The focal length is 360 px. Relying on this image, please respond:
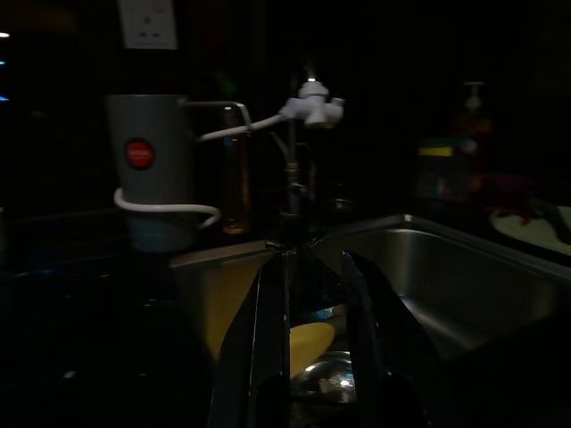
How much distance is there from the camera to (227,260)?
0.587 m

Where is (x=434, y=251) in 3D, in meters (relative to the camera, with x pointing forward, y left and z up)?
(0.676, -0.273, -0.081)

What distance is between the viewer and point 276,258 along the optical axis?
102 mm

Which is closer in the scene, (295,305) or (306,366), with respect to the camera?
(295,305)

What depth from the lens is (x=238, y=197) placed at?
607 mm

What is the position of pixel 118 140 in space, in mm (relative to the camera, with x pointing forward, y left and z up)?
(500, 234, 94)

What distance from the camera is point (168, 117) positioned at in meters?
0.499

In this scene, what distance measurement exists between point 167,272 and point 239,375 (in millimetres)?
452

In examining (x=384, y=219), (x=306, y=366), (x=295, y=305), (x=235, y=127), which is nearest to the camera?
(x=295, y=305)

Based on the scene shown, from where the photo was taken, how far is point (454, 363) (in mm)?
304

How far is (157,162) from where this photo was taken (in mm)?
507

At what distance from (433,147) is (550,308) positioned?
40.5 centimetres

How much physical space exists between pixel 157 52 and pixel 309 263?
0.579m

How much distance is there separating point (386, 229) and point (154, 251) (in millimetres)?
432

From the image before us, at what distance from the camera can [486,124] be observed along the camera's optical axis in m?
0.823

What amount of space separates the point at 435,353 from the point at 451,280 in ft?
2.104

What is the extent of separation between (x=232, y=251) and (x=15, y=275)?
0.295 metres

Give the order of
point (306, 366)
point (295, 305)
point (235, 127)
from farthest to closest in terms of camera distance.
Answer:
point (235, 127) > point (306, 366) > point (295, 305)

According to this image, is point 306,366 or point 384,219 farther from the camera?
point 384,219

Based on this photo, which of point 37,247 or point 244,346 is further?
point 37,247

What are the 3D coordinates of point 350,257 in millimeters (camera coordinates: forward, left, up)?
(100, -17, -14)

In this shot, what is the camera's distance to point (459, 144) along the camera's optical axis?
2.664 ft

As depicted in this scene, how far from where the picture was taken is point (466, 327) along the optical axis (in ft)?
2.054
